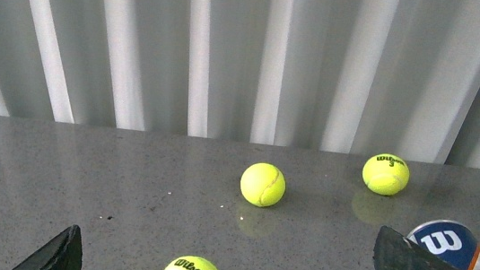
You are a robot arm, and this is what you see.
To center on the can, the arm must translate right.
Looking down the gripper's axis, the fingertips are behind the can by 190 millimeters.
